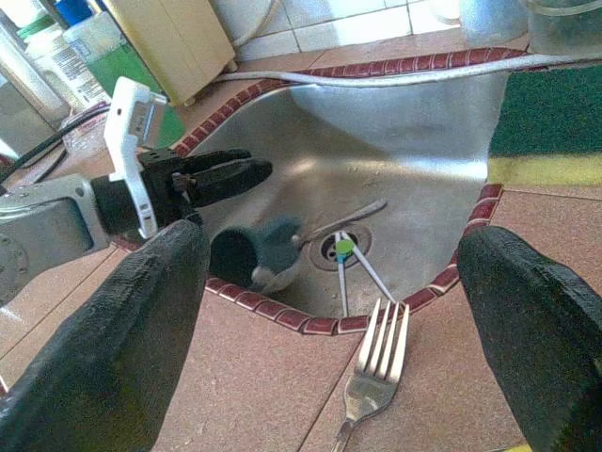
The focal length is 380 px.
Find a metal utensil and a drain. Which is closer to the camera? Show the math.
Metal utensil: at (371, 388), depth ≈ 18.6 cm
Drain: at (323, 254), depth ≈ 50.1 cm
Comparison: 18.6 < 50.1
Closer to the camera: metal utensil
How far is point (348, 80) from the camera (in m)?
0.47
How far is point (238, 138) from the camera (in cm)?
57.5
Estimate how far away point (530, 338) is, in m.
0.07
